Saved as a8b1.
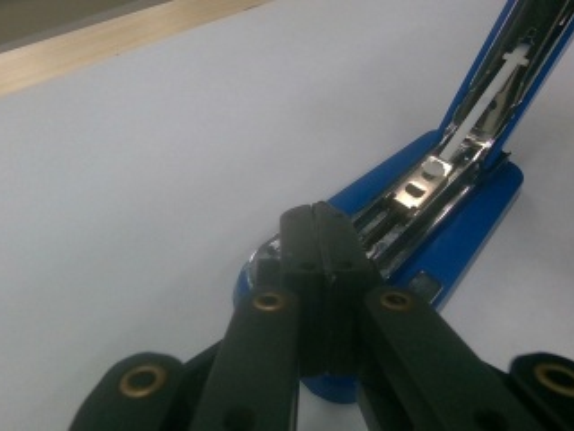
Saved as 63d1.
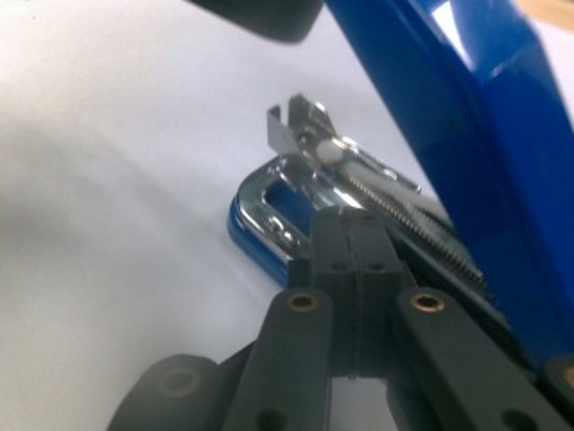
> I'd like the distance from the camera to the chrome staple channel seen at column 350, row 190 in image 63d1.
About 10.3 cm
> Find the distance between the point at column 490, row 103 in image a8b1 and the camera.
About 14.5 cm
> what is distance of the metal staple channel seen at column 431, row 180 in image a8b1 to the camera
About 14.0 cm
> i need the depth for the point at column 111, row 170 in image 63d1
About 16.4 cm
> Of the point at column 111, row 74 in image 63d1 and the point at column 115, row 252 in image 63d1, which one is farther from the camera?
The point at column 111, row 74 in image 63d1
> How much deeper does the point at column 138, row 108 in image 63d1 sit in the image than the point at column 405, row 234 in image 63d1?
About 9.3 cm
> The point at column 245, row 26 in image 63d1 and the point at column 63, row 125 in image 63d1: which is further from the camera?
The point at column 63, row 125 in image 63d1
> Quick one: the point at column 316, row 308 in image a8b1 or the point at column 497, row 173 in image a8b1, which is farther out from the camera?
The point at column 497, row 173 in image a8b1
